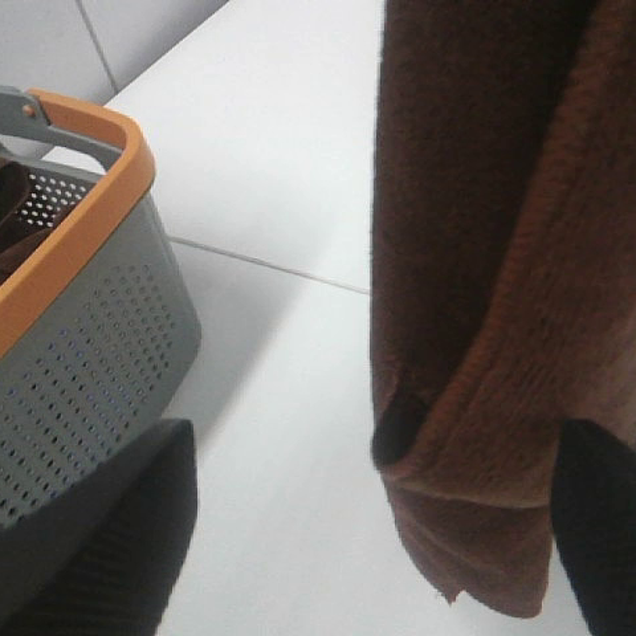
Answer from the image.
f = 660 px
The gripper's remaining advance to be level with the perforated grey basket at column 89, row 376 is 10 in.
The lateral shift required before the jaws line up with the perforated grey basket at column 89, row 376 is 6 in to the left.
